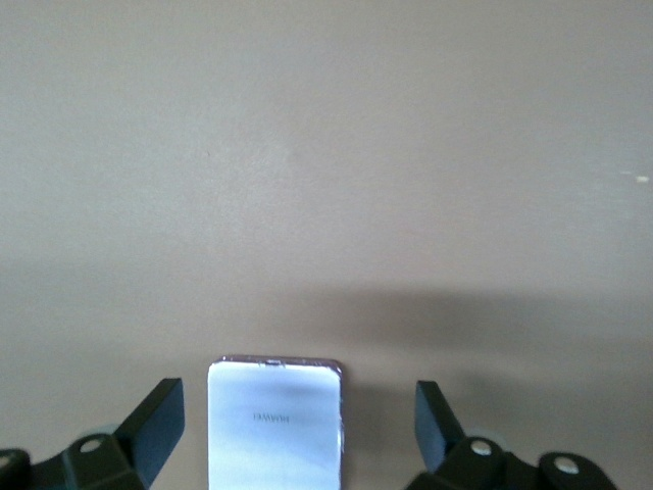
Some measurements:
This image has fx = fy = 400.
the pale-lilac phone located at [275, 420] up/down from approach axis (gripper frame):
down 0.04 m
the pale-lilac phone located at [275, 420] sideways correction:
left 0.02 m
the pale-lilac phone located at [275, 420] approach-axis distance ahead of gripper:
0.05 m
